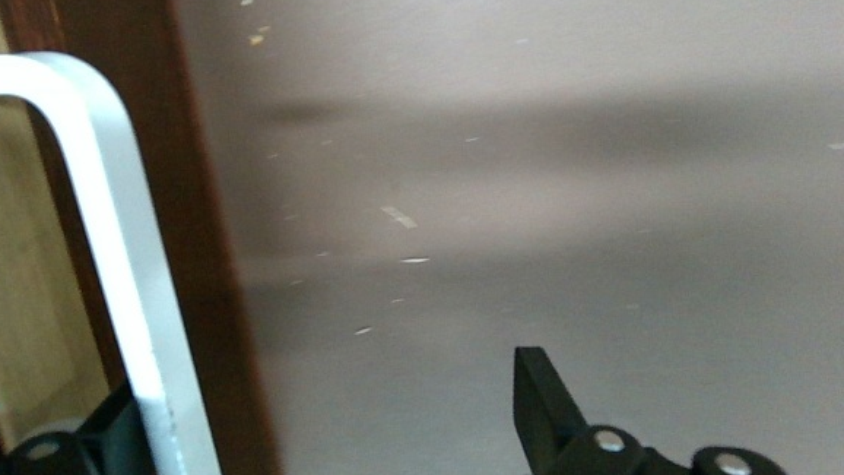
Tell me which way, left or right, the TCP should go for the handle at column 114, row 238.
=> left
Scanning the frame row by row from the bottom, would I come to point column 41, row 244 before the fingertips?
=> no
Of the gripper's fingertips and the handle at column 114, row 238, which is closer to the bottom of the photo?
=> the gripper's fingertips
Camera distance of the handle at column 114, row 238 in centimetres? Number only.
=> 12
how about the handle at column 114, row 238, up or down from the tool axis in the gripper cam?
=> up
